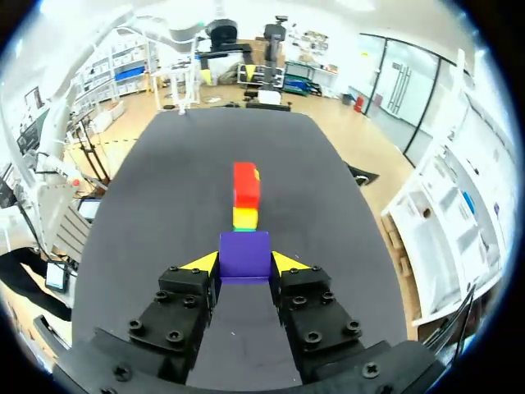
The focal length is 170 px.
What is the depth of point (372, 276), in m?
0.250
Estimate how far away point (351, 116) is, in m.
2.881
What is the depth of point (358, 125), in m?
2.610
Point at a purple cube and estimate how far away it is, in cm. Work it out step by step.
Position in the image: (244, 254)
Endpoints: (219, 257), (271, 257)
Size in the image = 271 - 219 = 52 px
True size ≈ 3.3 cm
Distance from the camera = focal length × true size / size in the image = 170 × 3.3 / 52 = 10.8 cm
